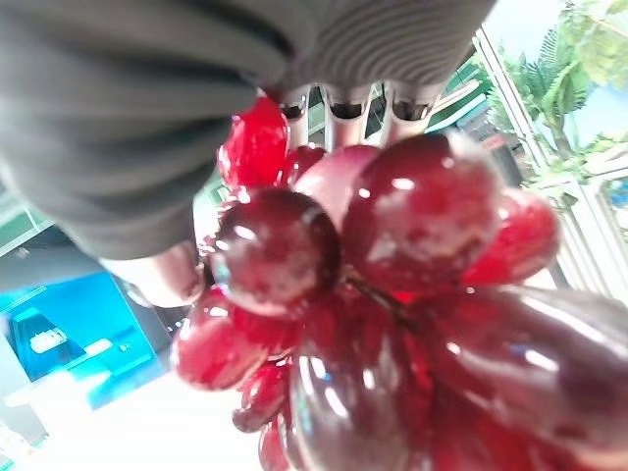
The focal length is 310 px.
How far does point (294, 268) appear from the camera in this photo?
0.07 metres

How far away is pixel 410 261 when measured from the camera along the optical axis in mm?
65

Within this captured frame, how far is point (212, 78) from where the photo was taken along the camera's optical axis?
0.05 meters

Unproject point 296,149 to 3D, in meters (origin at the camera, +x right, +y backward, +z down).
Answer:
(-0.001, -0.138, -0.045)

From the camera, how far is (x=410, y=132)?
0.383 feet

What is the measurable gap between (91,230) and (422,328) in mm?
72

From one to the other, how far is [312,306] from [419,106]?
77 mm

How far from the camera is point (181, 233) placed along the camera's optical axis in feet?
0.25

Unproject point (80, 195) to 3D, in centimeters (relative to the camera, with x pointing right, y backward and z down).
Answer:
(-4.0, -5.7, -1.0)

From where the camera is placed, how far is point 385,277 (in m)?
0.07

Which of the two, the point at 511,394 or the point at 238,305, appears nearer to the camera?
the point at 511,394

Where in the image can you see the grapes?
(393, 254)

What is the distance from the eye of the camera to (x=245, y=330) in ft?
0.28

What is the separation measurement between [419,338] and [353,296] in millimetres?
17

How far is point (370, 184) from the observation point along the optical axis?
0.07 m

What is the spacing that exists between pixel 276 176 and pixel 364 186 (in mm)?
78

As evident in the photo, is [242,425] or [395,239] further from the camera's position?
[242,425]
